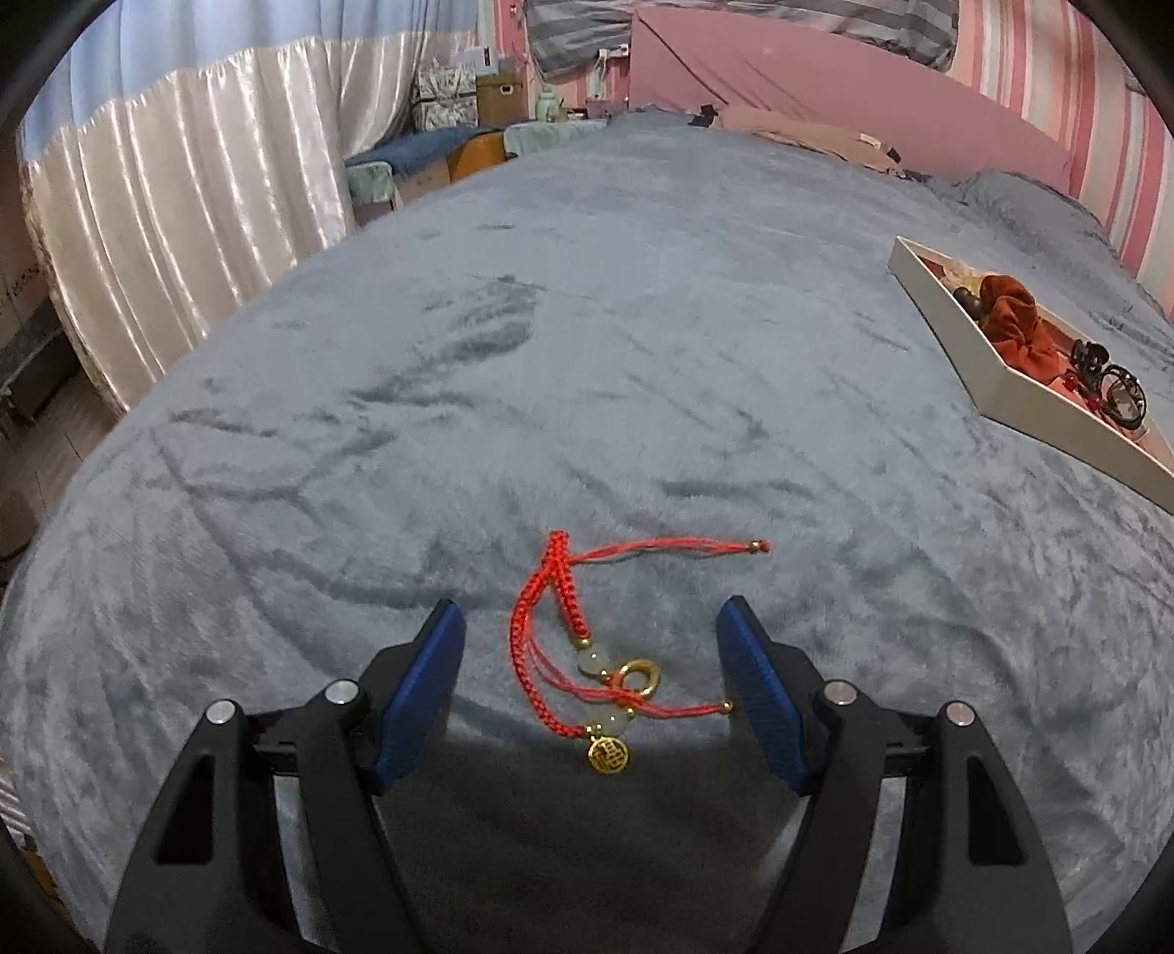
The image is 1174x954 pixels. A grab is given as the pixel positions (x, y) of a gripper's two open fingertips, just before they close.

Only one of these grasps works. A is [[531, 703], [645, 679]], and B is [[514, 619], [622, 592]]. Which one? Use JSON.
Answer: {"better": "B", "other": "misses"}

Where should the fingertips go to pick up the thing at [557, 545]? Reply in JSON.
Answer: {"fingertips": [[511, 604], [614, 582]]}

